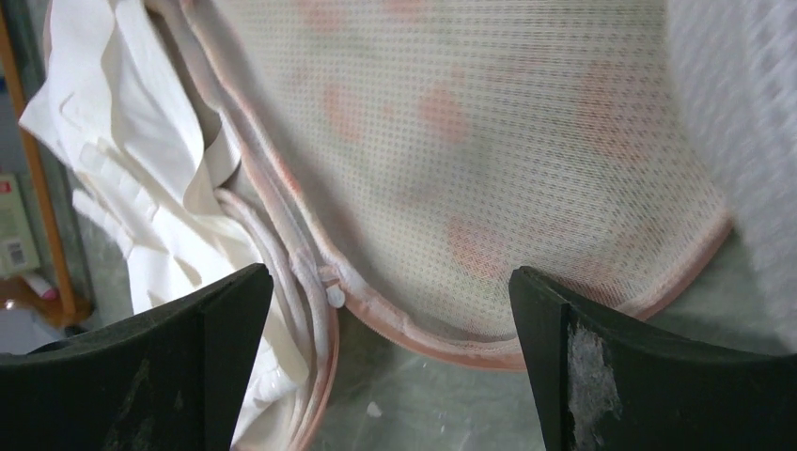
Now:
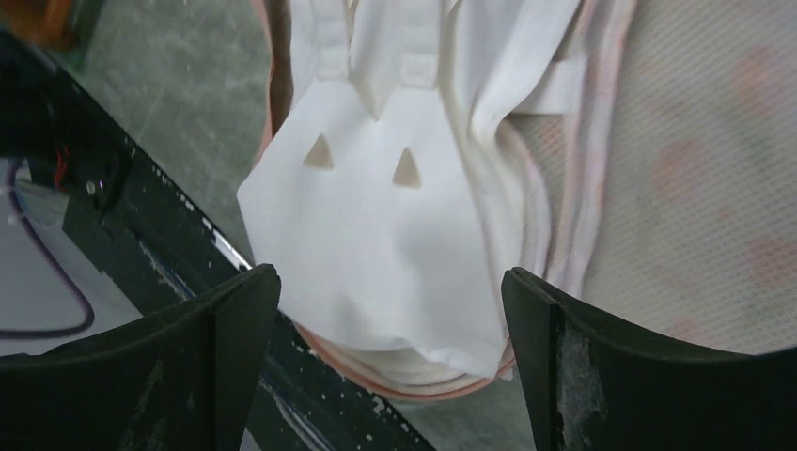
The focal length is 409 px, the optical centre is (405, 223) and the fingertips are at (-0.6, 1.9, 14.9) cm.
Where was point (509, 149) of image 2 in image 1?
[224, 203]
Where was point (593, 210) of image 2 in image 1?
[297, 199]
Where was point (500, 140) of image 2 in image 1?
[219, 202]
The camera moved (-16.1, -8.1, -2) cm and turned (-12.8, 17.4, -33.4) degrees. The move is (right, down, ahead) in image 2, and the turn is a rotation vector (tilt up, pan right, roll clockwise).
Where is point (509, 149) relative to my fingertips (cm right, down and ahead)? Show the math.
Same point in image 1: (224, 203)
Lens distortion: small
With the camera's turn undone = (224, 203) rotated by (12.8, -17.4, 33.4) degrees = (120, -70)
Parallax in x = 120 − 509 = -389 px
Pixels from centre = 120 − 405 = -285 px
Depth = (focal length × move right − pixels from centre × move ahead) / parallax = (409 × (-16.1) − (-285) × (-2)) / (-389) = (-6584.9 − 570) / (-389) = -7154.9 / (-389) = 18.4 cm
Right of the camera = (x − centre x) × depth / focal length = (509 − 405) × 18.4 / 409 = 4.7 cm
Down from the camera = (y − centre y) × depth / focal length = (149 − 223) × 18.4 / 409 = -3.3 cm
From the fingertips = (right, down, depth) − fingertips = (4.7, -3.3, 18.4) − (-0.6, 1.9, 14.9) = (5.3, -5.2, 3.5) cm
Between the fingers? no
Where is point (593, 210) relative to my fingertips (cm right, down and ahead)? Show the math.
Same point in image 1: (297, 199)
Lens distortion: small
With the camera's turn undone = (297, 199) rotated by (12.8, -17.4, 33.4) degrees = (212, -8)
Parallax in x = 212 − 593 = -381 px
Pixels from centre = 212 − 405 = -193 px
Depth = (focal length × move right − pixels from centre × move ahead) / parallax = (409 × (-16.1) − (-193) × (-2)) / (-381) = (-6584.9 − 386) / (-381) = -6970.9 / (-381) = 18.3 cm
Right of the camera = (x − centre x) × depth / focal length = (593 − 405) × 18.3 / 409 = 8.4 cm
Down from the camera = (y − centre y) × depth / focal length = (210 − 223) × 18.3 / 409 = -0.6 cm
From the fingertips = (right, down, depth) − fingertips = (8.4, -0.6, 18.3) − (-0.6, 1.9, 14.9) = (9.0, -2.5, 3.4) cm
Between the fingers? no
